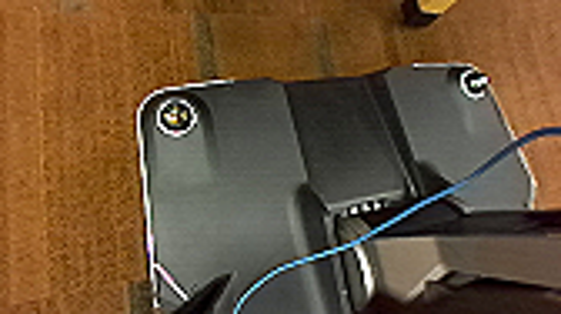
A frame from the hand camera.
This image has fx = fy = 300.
Operator: Nearer to camera: the spot at 218,288, or the spot at 338,51?
Robot: spot at 218,288
Operator: Judging from the image, how far is the spot at 295,58 from the spot at 18,202 (millimetres)? Leave out the unit.
Robot: 702
Operator: What is the distance between the camera and the spot at 18,202 (millimetres)? Leave out the unit.
Robot: 609
Operator: Could you estimate how far the spot at 295,58 is from the camera (millimetres)? Leave out the unit.
Robot: 815
